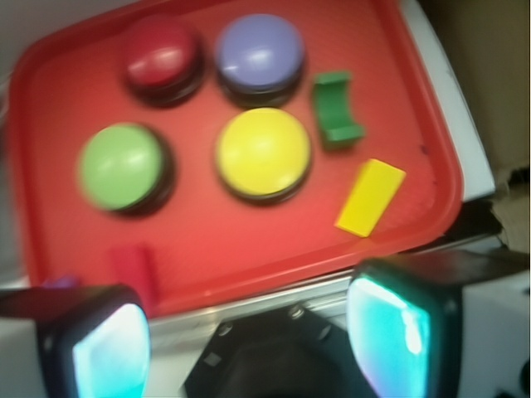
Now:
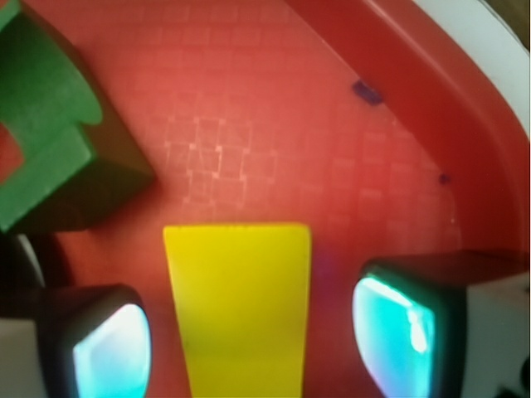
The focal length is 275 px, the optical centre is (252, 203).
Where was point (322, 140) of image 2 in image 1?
[388, 155]
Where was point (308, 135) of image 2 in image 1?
[384, 152]
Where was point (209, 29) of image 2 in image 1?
[365, 106]
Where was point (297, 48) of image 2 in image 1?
[390, 124]
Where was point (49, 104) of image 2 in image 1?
[315, 110]
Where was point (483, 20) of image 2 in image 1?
[452, 136]
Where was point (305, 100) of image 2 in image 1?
[387, 141]
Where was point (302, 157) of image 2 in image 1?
[381, 158]
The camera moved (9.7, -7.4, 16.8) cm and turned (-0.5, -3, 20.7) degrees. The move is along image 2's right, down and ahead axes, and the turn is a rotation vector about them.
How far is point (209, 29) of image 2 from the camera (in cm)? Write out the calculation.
In image 1: (365, 106)
Lens distortion: too large to triangulate
Depth ≈ 8.7 cm
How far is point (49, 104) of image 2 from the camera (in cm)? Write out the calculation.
In image 1: (315, 110)
Lens distortion: too large to triangulate
Depth ≈ 7.6 cm
